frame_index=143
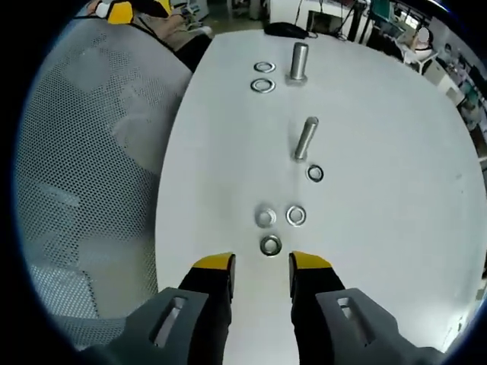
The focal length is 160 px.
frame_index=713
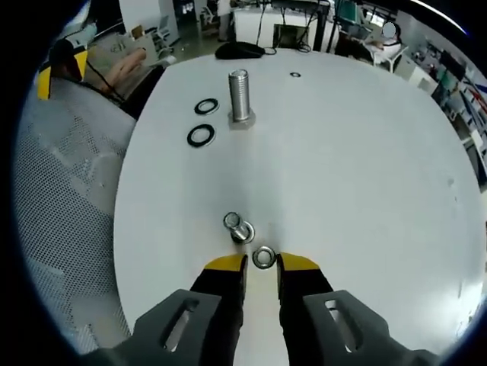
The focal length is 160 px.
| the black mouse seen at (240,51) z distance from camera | 258 mm |
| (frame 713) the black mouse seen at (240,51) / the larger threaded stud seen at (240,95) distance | 226 mm |
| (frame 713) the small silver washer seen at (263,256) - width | 19 mm |
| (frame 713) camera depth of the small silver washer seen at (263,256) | 121 mm |
